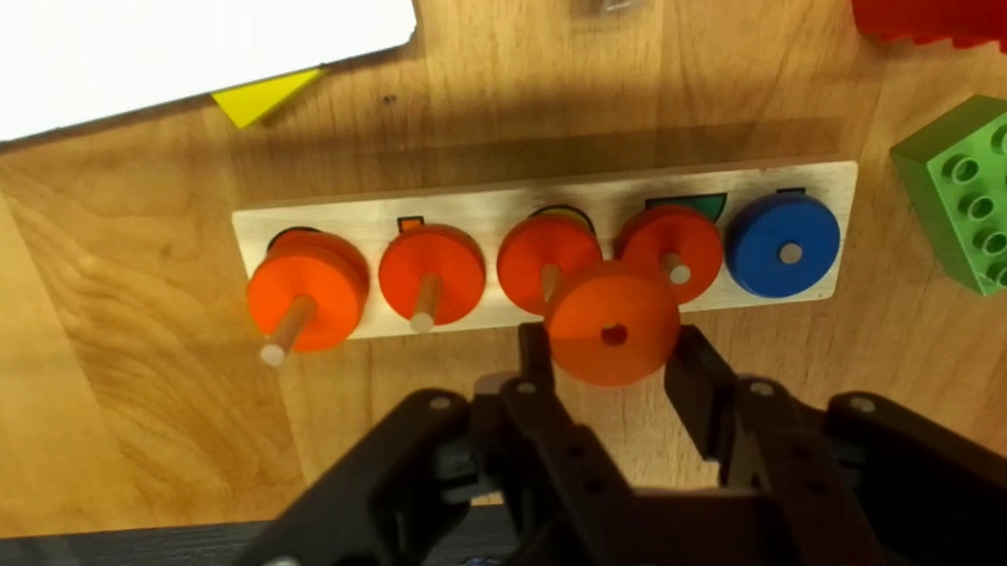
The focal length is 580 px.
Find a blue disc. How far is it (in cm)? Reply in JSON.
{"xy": [767, 237], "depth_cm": 19.0}
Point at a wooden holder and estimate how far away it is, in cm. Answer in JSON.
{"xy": [472, 206], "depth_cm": 19.4}
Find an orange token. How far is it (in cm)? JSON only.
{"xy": [586, 339], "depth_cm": 16.1}
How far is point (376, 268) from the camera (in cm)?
20.1
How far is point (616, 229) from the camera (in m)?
0.199
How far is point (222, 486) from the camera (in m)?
0.263
